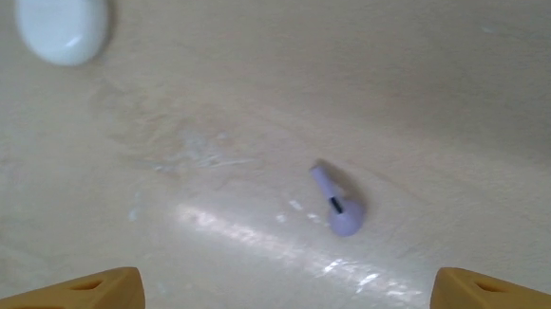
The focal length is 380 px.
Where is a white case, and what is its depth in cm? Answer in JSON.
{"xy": [62, 12], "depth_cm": 17.9}
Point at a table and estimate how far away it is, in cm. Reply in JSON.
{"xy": [410, 39], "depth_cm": 14.8}
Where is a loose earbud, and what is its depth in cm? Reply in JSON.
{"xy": [339, 209], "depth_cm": 15.4}
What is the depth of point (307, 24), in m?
0.161
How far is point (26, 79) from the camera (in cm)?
21.9
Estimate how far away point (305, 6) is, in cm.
16.0
